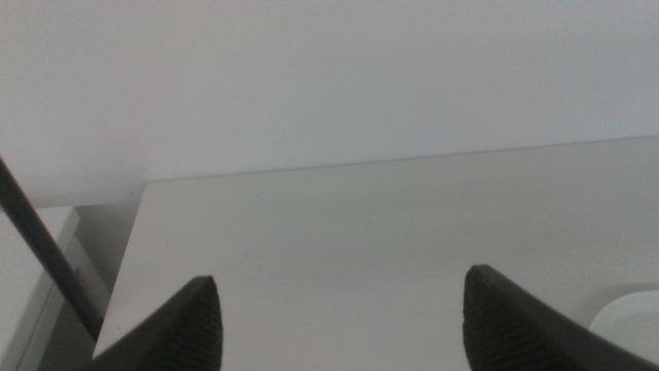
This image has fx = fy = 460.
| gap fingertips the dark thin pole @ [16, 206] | 34 cm |
